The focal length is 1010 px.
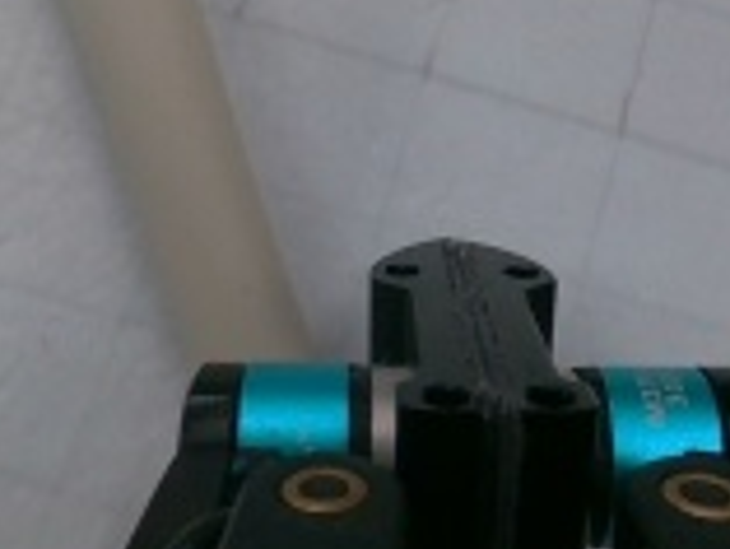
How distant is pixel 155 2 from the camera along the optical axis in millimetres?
115

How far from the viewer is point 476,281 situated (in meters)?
0.090

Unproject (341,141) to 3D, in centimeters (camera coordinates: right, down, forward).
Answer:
(-0.3, -1.5, 11.8)

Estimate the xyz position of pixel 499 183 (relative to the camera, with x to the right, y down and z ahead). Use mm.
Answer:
(16, -10, 117)

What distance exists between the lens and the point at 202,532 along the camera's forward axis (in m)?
0.068

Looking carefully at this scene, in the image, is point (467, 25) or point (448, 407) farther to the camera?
point (467, 25)

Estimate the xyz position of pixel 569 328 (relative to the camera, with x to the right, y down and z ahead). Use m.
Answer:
(0.023, 0.006, 0.113)

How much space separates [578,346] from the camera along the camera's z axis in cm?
11.3

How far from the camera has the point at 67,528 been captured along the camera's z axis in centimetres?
10.5

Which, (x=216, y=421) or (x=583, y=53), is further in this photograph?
(x=583, y=53)

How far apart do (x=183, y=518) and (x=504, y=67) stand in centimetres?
7.2

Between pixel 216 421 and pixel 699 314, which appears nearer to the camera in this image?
pixel 216 421

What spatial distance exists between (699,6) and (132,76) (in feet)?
0.226

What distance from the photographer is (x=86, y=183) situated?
0.378 feet

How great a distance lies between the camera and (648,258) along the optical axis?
0.116 meters

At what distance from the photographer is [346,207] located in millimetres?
116

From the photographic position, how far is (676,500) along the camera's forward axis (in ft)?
0.218

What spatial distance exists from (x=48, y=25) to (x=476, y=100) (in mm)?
52

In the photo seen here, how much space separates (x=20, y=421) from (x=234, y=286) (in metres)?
0.030

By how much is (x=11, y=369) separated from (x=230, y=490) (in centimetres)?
4.6
